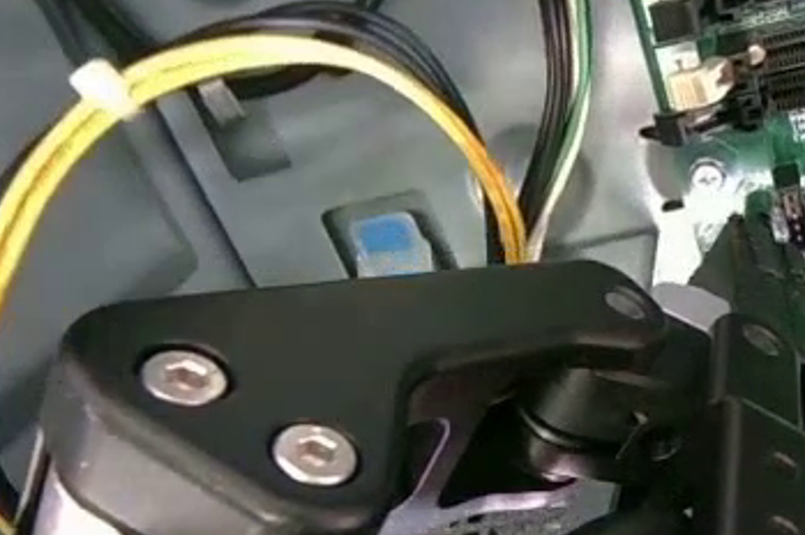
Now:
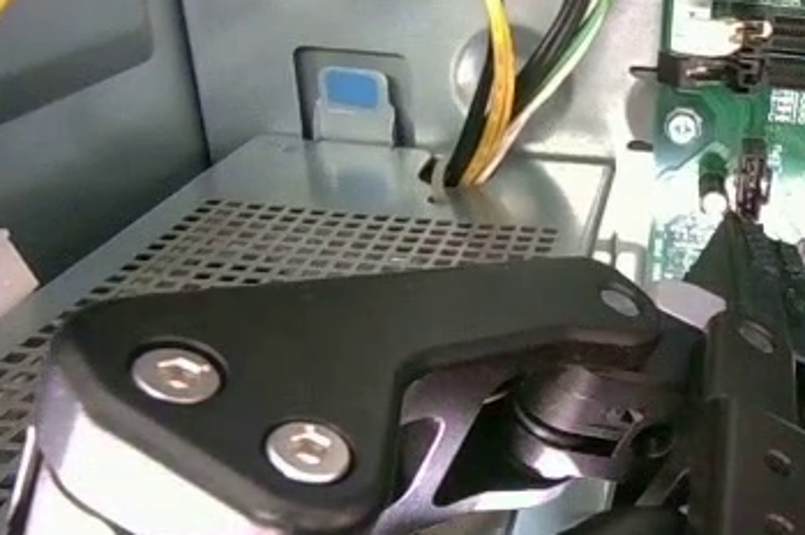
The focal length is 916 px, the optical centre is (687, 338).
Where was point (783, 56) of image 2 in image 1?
[785, 75]
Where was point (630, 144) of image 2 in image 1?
[665, 206]
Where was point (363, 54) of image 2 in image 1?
[383, 199]
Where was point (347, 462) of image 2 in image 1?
on the gripper
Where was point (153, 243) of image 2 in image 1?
hidden
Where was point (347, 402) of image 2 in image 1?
on the gripper
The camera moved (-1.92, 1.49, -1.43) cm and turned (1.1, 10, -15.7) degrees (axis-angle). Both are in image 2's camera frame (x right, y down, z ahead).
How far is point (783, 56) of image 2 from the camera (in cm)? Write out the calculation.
Same point in image 1: (785, 75)
Lens distortion: small
Without the rotation = (785, 75) rotated by (-1.1, -10, 15.7) degrees = (691, 110)
Disparity in x = 691 - 783 = -92 px
Pixels from centre = 691 - 687 = 4 px
Depth = (focal length · move right - pixels from centre · move ahead) / disparity = (916 · (-1.92) - 4 · (-1.43)) / (-92) = (-1758.72 - (-5.72)) / (-92) = -1753 / (-92) = 19.1 cm
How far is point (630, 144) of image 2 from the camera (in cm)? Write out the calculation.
Same point in image 1: (665, 206)
Lens distortion: small
Without the rotation = (665, 206) rotated by (-1.1, -10, 15.7) degrees = (540, 199)
Disparity in x = 540 - 630 = -90 px
Pixels from centre = 540 - 687 = -147 px
Depth = (focal length · move right - pixels from centre · move ahead) / disparity = (916 · (-1.92) - (-147) · (-1.43)) / (-90) = (-1758.72 - 210.21) / (-90) = -1968.93 / (-90) = 21.9 cm
